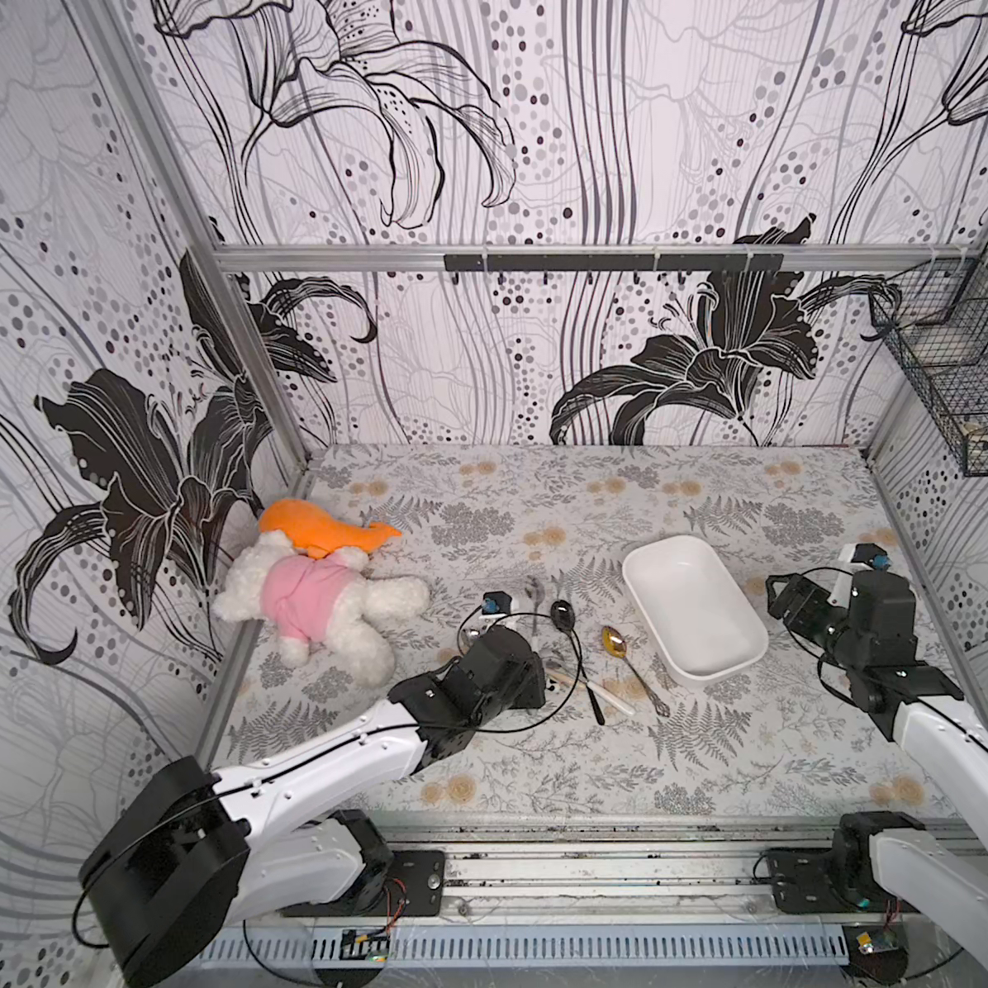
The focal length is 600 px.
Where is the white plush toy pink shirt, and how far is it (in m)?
(306, 577), 0.936 m
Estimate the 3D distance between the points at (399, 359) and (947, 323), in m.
0.944
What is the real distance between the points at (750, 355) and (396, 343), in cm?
64.5
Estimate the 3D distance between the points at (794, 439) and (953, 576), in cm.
39.1
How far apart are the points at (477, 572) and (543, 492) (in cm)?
21.5
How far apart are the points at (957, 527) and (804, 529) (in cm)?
24.3
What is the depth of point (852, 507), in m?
1.147
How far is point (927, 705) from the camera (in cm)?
56.8
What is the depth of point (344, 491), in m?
1.178
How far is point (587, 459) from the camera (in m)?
1.233
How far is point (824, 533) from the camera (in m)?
1.105
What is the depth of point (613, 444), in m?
1.263
